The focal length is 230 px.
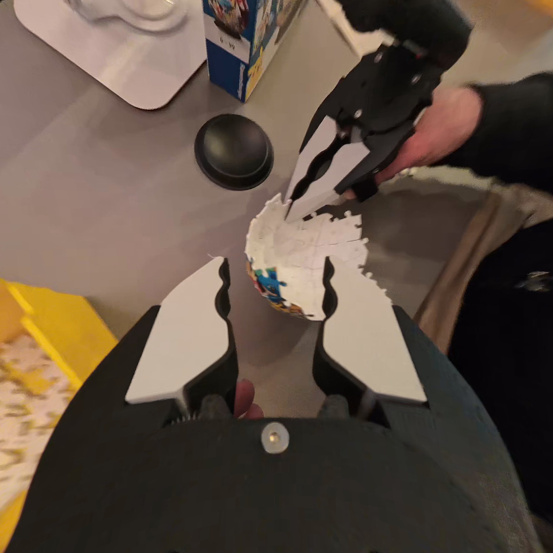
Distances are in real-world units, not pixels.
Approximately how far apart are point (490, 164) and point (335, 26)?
27.5cm

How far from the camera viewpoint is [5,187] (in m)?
0.225

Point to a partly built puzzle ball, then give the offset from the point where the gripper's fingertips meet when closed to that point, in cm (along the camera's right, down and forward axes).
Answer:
(305,254), offset (3.3, -1.5, 12.3)

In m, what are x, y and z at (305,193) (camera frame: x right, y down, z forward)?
(0.029, -0.082, 0.230)

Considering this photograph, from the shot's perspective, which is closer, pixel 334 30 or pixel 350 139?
pixel 350 139

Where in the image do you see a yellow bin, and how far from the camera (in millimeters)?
[45, 344], 139 millimeters

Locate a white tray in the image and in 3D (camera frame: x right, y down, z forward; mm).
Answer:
(113, 51), at (-175, -243, 250)

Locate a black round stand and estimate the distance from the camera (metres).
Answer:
[234, 151], 0.264 metres

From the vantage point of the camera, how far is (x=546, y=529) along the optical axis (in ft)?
0.912

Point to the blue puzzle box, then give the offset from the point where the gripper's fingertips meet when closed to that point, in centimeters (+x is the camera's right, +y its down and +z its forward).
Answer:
[242,45], offset (-3.2, -20.7, 7.5)

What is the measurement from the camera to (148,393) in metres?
0.061

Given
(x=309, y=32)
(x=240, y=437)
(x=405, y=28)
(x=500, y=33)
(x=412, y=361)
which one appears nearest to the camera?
(x=240, y=437)

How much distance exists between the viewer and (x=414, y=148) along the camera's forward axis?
0.203m

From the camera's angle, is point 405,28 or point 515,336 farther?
point 515,336

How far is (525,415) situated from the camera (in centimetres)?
23.5

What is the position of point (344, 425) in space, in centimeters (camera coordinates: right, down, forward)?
(1.5, 3.3, 5.1)

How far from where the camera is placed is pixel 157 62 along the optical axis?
0.851 feet

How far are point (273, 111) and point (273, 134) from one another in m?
0.030

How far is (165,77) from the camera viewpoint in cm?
26.1

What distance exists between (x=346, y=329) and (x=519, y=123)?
0.272 metres

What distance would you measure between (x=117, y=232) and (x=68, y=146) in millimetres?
100

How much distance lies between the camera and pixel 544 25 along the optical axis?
1.320 feet

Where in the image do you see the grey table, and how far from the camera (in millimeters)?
(90, 194), 241 millimeters
